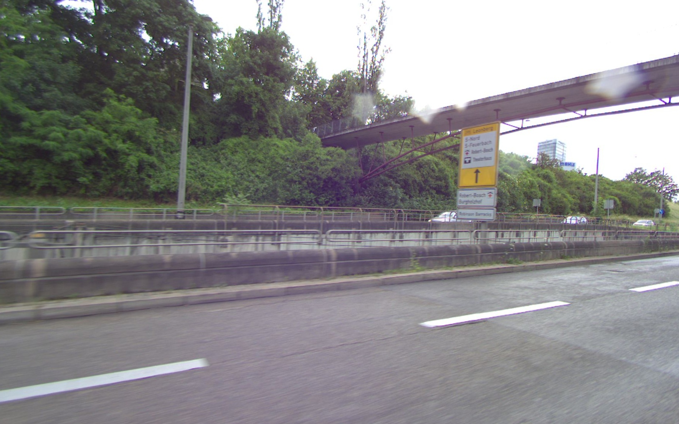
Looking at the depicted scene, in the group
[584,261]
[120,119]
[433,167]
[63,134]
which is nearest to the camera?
[584,261]

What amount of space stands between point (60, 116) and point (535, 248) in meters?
25.5

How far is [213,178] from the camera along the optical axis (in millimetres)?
26204

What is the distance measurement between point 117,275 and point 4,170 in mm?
20510

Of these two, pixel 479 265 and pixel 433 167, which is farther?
pixel 433 167

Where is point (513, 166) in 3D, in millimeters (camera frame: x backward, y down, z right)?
(-53168, -6137, 24359)

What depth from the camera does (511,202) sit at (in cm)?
4648

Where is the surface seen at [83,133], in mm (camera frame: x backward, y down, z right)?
(-22477, -4479, -15243)

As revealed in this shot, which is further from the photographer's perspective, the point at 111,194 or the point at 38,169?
the point at 111,194

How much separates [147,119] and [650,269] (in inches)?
1013

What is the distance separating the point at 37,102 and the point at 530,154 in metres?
69.7

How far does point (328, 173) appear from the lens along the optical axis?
29.1 m

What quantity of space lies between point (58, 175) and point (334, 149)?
1870cm

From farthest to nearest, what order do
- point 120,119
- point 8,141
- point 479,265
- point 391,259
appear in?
1. point 120,119
2. point 8,141
3. point 479,265
4. point 391,259

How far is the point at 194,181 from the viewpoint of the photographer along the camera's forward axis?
25.4m

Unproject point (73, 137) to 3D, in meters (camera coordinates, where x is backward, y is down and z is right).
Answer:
(-22.66, -4.33, -16.01)

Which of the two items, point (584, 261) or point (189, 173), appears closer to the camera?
point (584, 261)

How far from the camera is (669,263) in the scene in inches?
535

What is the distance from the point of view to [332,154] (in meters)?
30.7

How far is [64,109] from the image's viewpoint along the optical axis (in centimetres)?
2321

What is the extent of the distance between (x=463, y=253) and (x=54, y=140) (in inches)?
850

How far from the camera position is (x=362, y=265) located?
353 inches

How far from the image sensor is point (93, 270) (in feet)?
19.8
